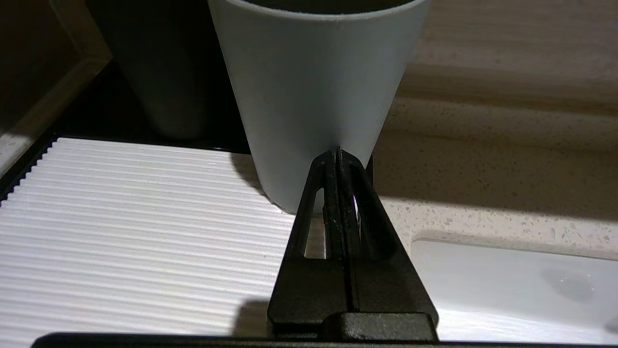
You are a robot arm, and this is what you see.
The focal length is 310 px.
| sensor-to-grey cup at pixel column 313, row 96 distance (mm) | 110 |
| which farther the point at column 219, row 270 vs the point at column 67, row 131 | point at column 67, row 131 |
| depth reading for the point at column 179, row 42 (mm) | 156 |
